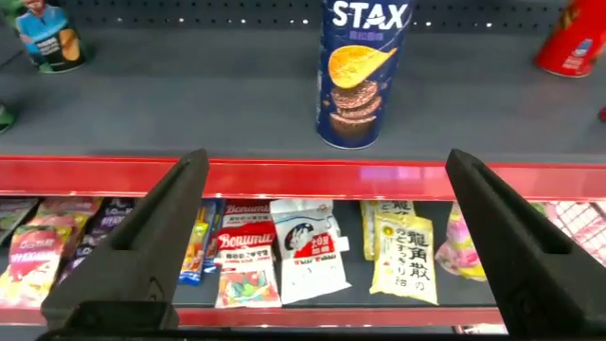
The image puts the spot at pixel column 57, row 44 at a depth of 380 millimeters.
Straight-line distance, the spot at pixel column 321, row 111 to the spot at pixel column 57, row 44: 344 millimeters.
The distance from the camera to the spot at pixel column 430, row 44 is 479 millimeters.
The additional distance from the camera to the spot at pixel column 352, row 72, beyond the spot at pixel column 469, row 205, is 131 millimeters.
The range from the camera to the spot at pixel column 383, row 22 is 216 millimeters.
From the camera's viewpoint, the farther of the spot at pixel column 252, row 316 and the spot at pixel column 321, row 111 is the spot at pixel column 252, row 316.
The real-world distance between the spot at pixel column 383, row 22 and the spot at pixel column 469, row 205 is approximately 155 millimeters.
